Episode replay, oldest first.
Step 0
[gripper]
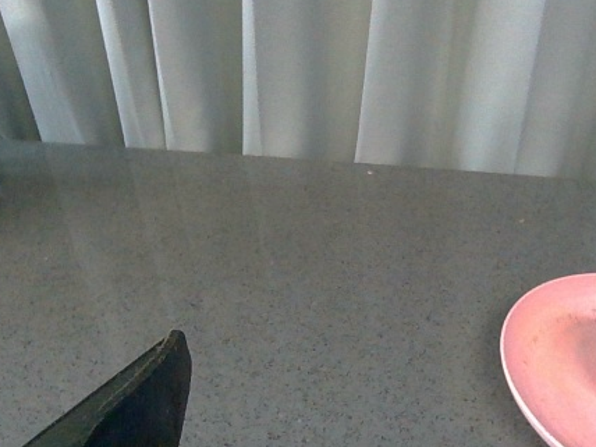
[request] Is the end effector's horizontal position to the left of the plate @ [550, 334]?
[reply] Yes.
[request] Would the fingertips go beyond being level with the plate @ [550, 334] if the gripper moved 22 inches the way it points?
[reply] Yes.
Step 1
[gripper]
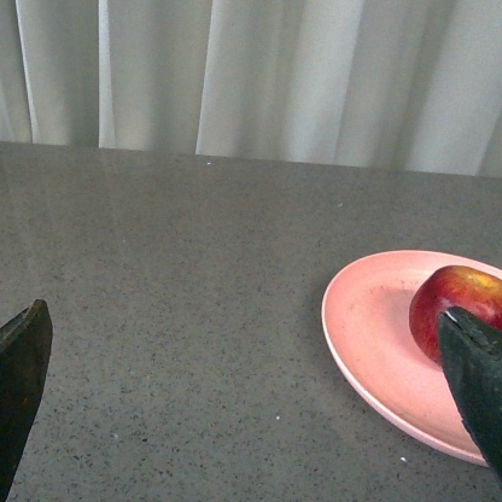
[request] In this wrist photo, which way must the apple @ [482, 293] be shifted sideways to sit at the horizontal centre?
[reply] left
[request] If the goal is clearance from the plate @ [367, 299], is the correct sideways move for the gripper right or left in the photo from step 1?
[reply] left
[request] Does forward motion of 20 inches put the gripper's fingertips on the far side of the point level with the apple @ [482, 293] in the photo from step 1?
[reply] Yes.
